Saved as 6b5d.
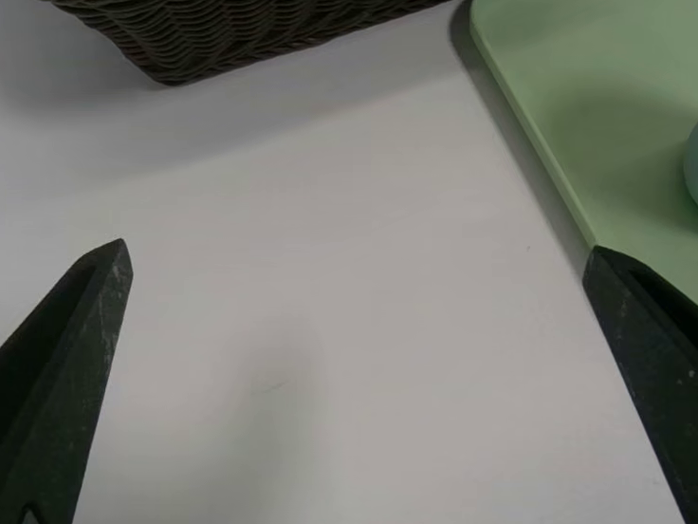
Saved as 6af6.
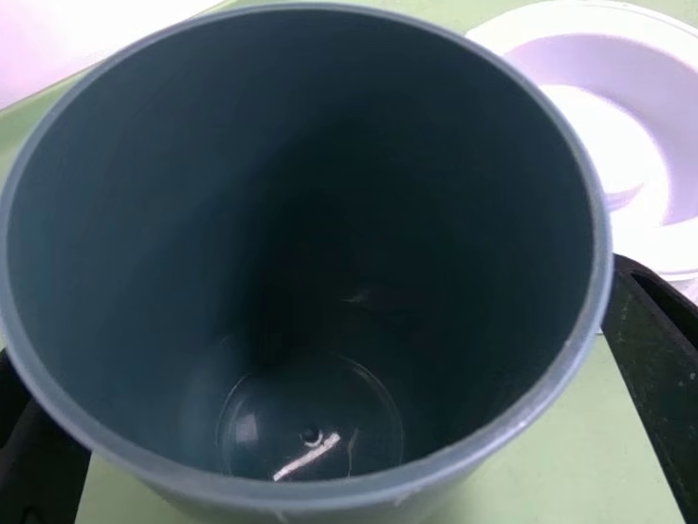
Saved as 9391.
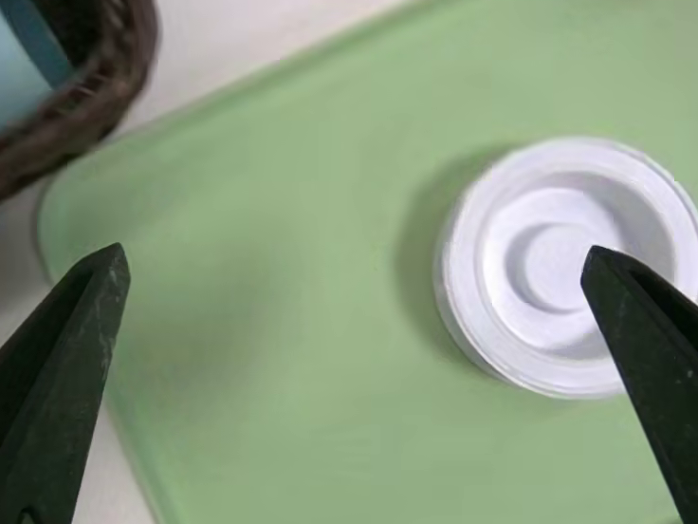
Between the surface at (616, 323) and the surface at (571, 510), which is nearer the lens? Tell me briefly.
Going with the surface at (616, 323).

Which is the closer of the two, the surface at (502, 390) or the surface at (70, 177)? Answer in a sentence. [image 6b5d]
Pretty sure it's the surface at (502, 390).

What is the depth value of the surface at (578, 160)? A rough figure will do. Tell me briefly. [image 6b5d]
30cm, roughly.

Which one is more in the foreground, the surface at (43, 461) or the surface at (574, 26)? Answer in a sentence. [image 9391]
That's the surface at (43, 461).

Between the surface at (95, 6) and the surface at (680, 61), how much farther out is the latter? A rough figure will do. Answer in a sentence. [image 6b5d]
The gap is 9cm.

